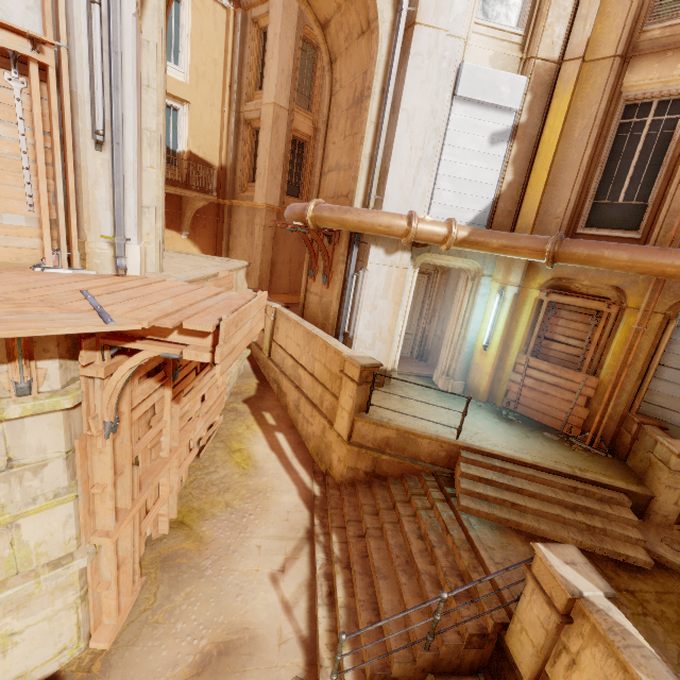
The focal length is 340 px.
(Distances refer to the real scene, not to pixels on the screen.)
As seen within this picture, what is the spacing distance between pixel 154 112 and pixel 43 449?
5620 millimetres

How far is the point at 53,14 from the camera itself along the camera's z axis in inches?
169

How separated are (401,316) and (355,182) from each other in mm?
3388

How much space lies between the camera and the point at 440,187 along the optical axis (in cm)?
793

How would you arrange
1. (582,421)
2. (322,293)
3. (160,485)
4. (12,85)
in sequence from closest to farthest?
(12,85), (160,485), (582,421), (322,293)

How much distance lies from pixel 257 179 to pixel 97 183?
37.4 feet

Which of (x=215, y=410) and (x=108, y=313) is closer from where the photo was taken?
(x=108, y=313)

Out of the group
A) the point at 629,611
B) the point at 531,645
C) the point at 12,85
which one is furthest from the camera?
the point at 629,611

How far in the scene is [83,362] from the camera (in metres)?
3.52

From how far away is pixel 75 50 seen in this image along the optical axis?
434 centimetres

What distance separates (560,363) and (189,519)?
8.88 metres

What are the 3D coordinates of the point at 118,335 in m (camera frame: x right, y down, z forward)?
(-2.49, -0.05, 3.82)

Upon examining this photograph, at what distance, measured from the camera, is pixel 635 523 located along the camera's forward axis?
588 centimetres

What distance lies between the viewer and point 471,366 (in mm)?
9242

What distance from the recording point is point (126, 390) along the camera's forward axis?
14.0ft

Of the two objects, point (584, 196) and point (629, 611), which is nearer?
point (629, 611)

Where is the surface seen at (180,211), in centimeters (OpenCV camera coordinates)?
(-735, -588, 1562)

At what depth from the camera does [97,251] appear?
5051 mm

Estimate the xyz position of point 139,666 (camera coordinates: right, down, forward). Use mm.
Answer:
(-2764, 4508, 4691)

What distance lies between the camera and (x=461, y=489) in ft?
20.4

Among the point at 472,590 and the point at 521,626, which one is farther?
the point at 472,590

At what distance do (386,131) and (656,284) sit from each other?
6341mm

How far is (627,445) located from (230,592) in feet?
27.1
